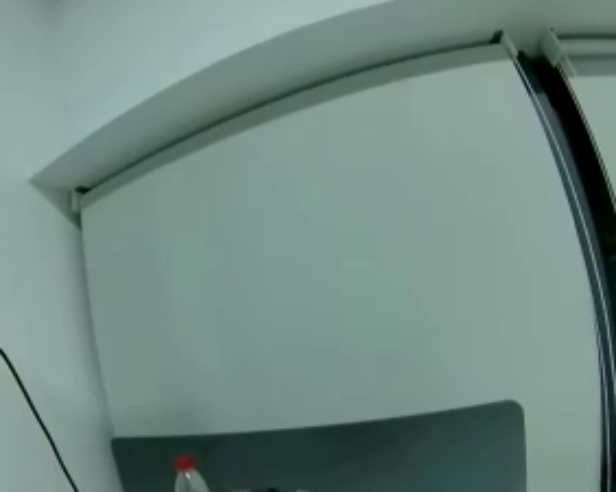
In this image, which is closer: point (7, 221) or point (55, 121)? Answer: That's point (7, 221).
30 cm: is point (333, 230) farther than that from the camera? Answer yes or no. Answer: Yes.
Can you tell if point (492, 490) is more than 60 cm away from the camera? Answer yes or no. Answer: No.
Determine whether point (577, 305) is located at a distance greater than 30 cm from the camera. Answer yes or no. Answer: Yes.
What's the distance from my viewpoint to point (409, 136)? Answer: Point (409, 136) sits about 73.9 cm away.
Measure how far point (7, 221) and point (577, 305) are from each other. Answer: I get 142.4 cm.
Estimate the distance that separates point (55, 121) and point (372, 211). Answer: Best guess: 99.1 cm.
